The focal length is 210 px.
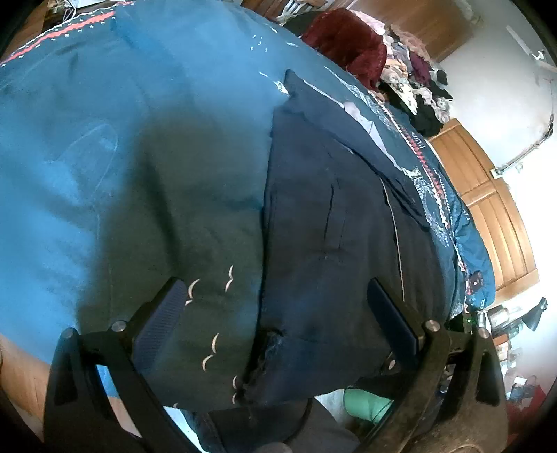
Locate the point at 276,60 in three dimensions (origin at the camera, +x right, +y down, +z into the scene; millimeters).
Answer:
(-2, -350, 364)

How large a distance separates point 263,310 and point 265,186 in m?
0.087

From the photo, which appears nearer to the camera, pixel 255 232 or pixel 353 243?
pixel 255 232

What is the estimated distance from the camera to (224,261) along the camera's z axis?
11.2cm

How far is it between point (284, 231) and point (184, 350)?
0.097 meters

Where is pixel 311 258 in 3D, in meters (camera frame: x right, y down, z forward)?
(0.024, 0.024, 0.149)

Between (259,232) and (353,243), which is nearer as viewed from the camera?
(259,232)

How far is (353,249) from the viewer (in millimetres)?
188

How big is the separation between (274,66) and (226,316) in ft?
1.370

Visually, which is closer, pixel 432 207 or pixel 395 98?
pixel 432 207

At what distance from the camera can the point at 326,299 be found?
140 mm

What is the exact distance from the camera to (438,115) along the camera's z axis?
3.402 feet

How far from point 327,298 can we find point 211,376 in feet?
0.301

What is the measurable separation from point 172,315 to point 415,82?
71.46 inches

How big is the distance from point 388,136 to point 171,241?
0.757 metres

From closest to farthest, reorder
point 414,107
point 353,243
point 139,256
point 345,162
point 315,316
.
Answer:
point 139,256 → point 315,316 → point 353,243 → point 345,162 → point 414,107

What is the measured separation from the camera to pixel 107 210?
0.262 feet

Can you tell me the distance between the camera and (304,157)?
0.684ft

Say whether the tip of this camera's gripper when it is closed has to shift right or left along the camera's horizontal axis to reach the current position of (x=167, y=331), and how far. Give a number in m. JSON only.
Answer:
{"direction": "left", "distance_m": 0.045}

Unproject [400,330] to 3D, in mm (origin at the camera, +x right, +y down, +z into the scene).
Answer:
(48, 42, 66)

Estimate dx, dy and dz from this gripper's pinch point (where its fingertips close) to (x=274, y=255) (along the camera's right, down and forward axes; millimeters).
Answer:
(-1, -16, 1)

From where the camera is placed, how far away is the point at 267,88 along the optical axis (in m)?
0.254

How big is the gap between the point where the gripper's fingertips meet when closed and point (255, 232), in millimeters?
32

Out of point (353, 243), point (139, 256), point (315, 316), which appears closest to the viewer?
point (139, 256)

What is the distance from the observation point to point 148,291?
0.266 ft

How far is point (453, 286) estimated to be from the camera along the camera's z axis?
1.307 feet

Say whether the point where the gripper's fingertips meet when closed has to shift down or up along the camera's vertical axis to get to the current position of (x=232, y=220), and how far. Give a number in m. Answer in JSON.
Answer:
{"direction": "up", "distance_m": 0.037}
